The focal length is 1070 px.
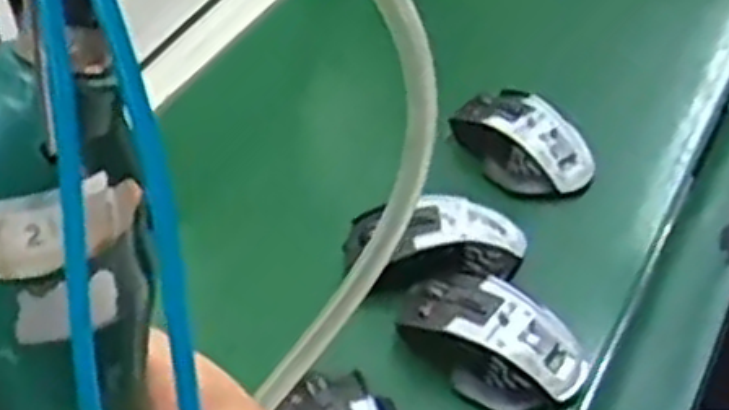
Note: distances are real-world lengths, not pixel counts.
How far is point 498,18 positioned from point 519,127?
0.53 meters

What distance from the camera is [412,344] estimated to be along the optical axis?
0.65 m

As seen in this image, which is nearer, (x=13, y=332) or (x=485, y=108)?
(x=13, y=332)

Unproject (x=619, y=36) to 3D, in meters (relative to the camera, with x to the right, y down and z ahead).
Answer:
(0.287, -0.190, 1.198)

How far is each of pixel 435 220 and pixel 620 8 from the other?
1.883 feet

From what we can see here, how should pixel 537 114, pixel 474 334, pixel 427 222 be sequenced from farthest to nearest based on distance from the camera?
pixel 537 114 → pixel 427 222 → pixel 474 334

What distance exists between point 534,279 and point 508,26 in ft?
1.23

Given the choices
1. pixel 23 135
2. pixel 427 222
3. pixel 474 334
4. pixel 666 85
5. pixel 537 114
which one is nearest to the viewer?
pixel 23 135

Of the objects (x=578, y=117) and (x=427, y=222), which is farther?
(x=578, y=117)

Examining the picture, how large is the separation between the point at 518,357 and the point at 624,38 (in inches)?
26.57

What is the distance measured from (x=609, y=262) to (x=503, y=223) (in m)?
0.77

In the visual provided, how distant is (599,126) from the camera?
4.294 feet

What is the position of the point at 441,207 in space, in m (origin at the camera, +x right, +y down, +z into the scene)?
(0.051, 0.002, 0.708)

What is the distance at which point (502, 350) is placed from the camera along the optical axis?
618mm

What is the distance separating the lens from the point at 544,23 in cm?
125.0

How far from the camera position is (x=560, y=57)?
1.28 meters

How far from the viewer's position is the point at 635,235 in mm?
1416

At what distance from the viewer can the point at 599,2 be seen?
3.869 feet

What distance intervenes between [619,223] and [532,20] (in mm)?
312

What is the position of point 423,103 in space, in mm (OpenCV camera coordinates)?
(16, -27, 289)

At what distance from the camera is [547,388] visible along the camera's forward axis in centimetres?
62.0

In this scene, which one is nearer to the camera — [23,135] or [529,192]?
[23,135]

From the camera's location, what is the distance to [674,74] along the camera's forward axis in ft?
3.92
